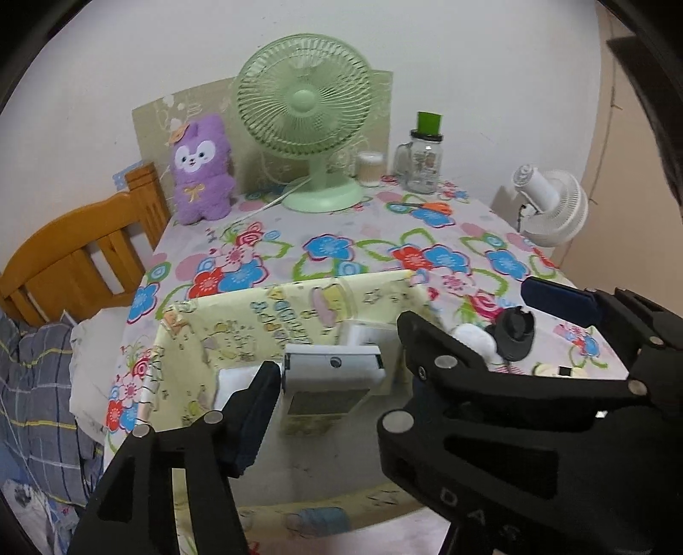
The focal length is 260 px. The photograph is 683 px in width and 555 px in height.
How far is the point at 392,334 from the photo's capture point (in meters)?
0.196

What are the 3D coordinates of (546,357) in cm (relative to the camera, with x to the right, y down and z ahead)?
(24.1, 7.1, 24.0)

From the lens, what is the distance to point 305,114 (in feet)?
0.999

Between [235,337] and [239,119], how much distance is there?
343 mm

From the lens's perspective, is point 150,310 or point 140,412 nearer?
point 140,412

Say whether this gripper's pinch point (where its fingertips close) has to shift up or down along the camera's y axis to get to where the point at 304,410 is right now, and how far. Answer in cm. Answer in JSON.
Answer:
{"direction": "down", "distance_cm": 2.5}

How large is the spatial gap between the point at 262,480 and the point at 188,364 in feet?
0.352

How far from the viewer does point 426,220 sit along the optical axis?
448mm

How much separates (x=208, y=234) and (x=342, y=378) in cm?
43.3

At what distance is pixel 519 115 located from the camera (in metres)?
0.554

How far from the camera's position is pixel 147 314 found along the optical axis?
29.1 centimetres

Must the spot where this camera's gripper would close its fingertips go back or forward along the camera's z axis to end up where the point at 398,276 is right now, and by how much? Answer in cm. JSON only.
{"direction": "forward", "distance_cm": 6.4}

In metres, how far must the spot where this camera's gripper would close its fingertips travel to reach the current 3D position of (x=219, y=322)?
0.111

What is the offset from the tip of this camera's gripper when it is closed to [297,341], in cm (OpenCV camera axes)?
(-3.9, 0.1, 8.5)

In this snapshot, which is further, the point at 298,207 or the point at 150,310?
the point at 298,207

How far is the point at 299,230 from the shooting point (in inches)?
16.57

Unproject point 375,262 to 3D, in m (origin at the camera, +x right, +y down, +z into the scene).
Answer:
(0.043, -0.049, 0.357)

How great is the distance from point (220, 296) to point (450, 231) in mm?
389

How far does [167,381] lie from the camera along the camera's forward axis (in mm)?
142

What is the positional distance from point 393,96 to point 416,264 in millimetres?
453

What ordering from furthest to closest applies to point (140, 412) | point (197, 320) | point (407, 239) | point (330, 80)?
1. point (407, 239)
2. point (330, 80)
3. point (197, 320)
4. point (140, 412)

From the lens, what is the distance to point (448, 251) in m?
0.382

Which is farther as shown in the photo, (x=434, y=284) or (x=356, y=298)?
(x=434, y=284)

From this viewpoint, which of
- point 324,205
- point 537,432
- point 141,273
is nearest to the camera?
point 537,432

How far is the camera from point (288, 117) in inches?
12.03

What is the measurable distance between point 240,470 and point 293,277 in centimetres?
28.9

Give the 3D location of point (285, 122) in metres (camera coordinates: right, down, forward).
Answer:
(-0.085, -0.257, 0.313)
